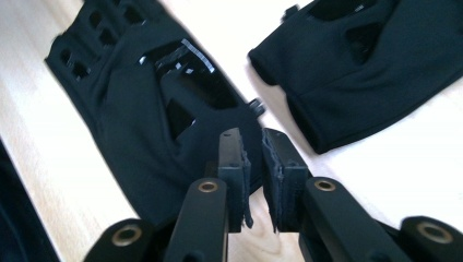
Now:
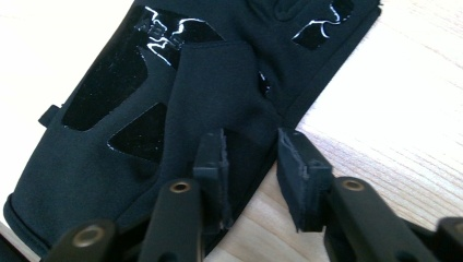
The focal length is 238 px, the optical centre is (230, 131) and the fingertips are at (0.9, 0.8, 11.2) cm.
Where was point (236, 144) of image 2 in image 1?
[444, 67]
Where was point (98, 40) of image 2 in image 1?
out of view
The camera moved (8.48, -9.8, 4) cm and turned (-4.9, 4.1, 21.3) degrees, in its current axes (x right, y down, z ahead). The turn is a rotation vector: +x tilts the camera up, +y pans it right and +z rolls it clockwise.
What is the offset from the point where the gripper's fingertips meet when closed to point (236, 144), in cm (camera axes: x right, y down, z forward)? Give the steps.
Match in image 1: (444, 67)
Lens distortion: small
Corrected for the turn = (444, 67) rotated by (4.9, -4.1, -21.3) degrees = (383, -21)
Parallax in y = -21 - 144 = -165 px
Pixels from centre = -21 - 131 = -152 px
Depth = (focal length * move down - pixels from centre * move ahead) / parallax = (238 * (-9.8) - (-152) * 4) / (-165) = (-2332.4 - (-608)) / (-165) = -1724.4 / (-165) = 10.5 cm
Right of the camera = (x - centre x) * depth / focal length = (236 - 230) * 10.5 / 238 = 0.3 cm
Down from the camera = (y - centre y) * depth / focal length = (144 - 131) * 10.5 / 238 = 0.6 cm
Offset = (right, down, depth) - fingertips = (0.3, 0.6, 10.5) - (0.9, 0.8, 11.2) = (-0.6, -0.2, -0.7) cm
Would closing now pinch that exact spot? yes
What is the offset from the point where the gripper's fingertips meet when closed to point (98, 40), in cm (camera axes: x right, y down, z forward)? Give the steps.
Match in image 1: out of view, so can't triangulate
Estimated depth ~ 12.4 cm
Right of the camera = (x - centre x) * depth / focal length = (98 - 230) * 12.4 / 238 = -6.9 cm
Down from the camera = (y - centre y) * depth / focal length = (40 - 131) * 12.4 / 238 = -4.7 cm
Offset = (right, down, depth) - fingertips = (-6.9, -4.7, 12.4) - (0.9, 0.8, 11.2) = (-7.8, -5.5, 1.2) cm
Would closing now pinch that exact spot? no
